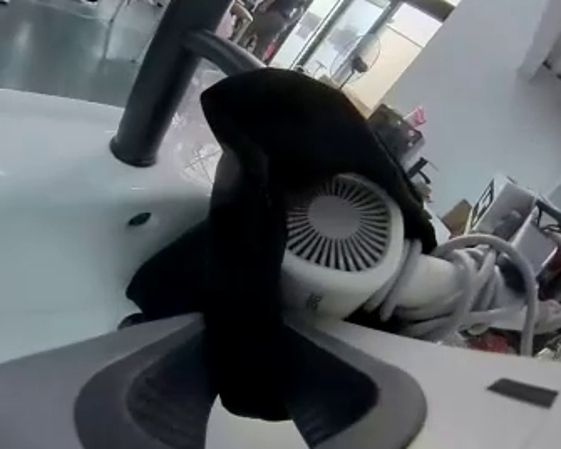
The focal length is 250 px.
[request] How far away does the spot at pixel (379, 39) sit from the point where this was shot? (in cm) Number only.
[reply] 319.6
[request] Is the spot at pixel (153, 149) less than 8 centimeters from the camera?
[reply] no
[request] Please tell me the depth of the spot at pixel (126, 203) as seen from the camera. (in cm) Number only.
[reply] 16.8
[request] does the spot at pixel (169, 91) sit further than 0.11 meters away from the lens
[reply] yes
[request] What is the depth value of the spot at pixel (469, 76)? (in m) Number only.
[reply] 2.476
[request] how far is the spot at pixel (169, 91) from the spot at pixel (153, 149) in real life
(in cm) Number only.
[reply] 5.4
